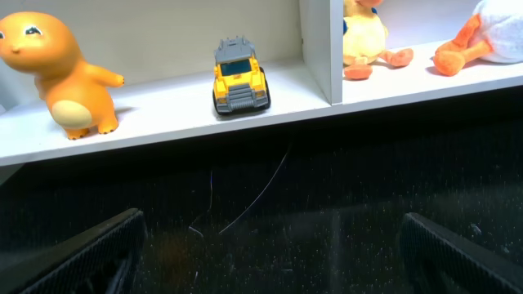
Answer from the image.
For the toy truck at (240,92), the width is 56 mm.
